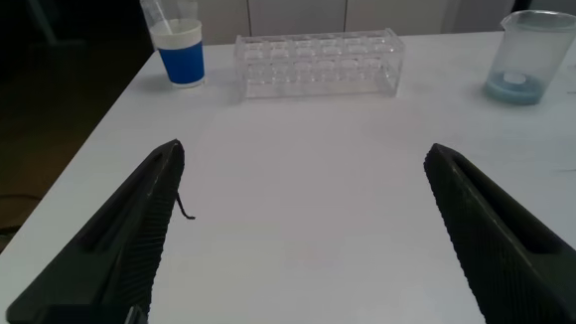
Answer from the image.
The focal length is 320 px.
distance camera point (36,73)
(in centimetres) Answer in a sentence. The estimated depth of point (36,73) from the camera is 247.3 cm.
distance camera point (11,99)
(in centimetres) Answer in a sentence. The estimated depth of point (11,99) from the camera is 216.0 cm.
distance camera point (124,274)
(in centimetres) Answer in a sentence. The estimated depth of point (124,274) from the camera is 7.1 cm.
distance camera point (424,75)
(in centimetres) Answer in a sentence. The estimated depth of point (424,75) from the camera is 53.8 cm.
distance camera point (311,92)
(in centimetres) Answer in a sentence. The estimated depth of point (311,92) from the camera is 49.2 cm.
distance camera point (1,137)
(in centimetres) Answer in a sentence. The estimated depth of point (1,137) from the camera is 181.6 cm.
